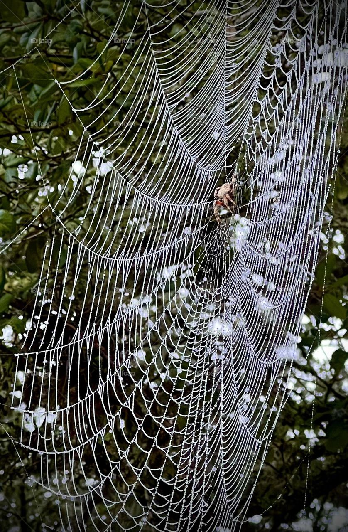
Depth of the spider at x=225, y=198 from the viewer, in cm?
The spider at x=225, y=198 sits about 48 centimeters away.

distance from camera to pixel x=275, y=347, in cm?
I'd say 51 centimeters.

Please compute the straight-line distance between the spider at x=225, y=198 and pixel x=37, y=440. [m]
roughly 0.17 meters

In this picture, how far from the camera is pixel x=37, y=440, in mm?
It's 422 millimeters away.

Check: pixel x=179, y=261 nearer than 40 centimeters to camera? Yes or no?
No

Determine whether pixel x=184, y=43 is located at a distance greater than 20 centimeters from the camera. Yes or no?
Yes

